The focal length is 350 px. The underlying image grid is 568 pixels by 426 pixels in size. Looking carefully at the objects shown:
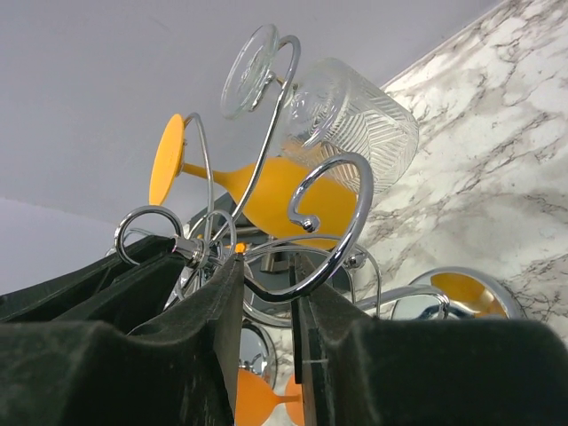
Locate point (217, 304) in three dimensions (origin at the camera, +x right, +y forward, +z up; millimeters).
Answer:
(-18, 91, -23)

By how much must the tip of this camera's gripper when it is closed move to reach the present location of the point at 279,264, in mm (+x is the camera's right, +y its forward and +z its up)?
(-6, 401, -58)

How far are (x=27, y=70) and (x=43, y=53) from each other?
53mm

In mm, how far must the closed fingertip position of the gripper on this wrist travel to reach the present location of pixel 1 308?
125

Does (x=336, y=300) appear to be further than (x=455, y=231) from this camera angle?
No

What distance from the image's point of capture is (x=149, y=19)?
48.6 cm

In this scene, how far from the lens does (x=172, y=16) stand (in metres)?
0.48

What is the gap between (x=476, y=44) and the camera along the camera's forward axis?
0.48 m

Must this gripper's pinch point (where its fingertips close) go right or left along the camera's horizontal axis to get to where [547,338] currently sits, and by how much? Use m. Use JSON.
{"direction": "right", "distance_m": 0.031}

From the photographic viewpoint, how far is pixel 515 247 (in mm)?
370

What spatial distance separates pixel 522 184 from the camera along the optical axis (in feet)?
1.25

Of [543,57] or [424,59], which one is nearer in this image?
[543,57]

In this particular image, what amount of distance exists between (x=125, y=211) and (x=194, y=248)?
867 mm

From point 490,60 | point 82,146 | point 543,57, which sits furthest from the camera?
point 82,146

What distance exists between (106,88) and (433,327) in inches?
26.78

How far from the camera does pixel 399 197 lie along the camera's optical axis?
0.50 m

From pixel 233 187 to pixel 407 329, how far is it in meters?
0.26

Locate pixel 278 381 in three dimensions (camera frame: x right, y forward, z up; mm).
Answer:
(-14, 568, -272)

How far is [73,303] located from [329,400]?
14.7 cm

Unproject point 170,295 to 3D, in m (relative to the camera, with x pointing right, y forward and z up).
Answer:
(-0.067, 0.202, -0.047)

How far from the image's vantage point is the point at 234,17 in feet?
1.60

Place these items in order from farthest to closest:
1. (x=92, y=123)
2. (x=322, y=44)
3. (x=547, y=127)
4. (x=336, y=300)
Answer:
(x=92, y=123), (x=322, y=44), (x=547, y=127), (x=336, y=300)

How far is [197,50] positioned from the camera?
53.1 cm

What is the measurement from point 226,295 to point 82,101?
25.80 inches

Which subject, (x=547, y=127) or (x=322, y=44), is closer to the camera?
(x=547, y=127)

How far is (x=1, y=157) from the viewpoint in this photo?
28.88 inches

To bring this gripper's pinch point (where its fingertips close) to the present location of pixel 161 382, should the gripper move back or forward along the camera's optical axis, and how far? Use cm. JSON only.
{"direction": "back", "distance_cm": 9.6}
